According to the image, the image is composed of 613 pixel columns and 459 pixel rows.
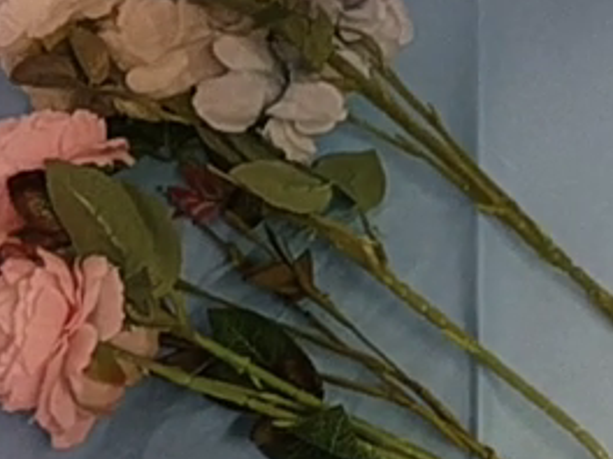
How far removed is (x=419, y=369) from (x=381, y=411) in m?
0.02

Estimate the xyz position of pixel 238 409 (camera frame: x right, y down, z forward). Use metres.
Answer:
(-0.028, 0.069, 0.302)

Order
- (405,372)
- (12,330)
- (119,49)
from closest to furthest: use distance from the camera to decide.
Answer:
(12,330)
(405,372)
(119,49)

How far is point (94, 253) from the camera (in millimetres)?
279

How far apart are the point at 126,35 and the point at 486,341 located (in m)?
0.21

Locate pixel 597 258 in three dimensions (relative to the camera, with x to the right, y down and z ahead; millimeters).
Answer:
(126, 12, 326)

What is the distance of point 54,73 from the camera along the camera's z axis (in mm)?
358

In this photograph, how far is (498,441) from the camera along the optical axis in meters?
0.29

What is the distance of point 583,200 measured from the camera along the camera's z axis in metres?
0.34

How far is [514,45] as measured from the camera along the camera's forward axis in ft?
1.30

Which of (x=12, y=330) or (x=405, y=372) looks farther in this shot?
(x=405, y=372)

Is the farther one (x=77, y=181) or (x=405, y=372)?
(x=405, y=372)

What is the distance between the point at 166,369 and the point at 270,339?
4.3 centimetres

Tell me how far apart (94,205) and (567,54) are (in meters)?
0.26

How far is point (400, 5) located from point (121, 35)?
0.15 m

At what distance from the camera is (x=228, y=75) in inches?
13.35

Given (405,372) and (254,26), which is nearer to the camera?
(405,372)

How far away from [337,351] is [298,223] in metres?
0.06

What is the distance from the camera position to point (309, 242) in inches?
13.31

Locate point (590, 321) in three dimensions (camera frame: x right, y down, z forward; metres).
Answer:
(0.117, 0.038, 0.311)

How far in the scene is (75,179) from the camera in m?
0.27

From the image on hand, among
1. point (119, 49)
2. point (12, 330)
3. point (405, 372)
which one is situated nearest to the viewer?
point (12, 330)

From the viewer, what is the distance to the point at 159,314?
11.37 inches
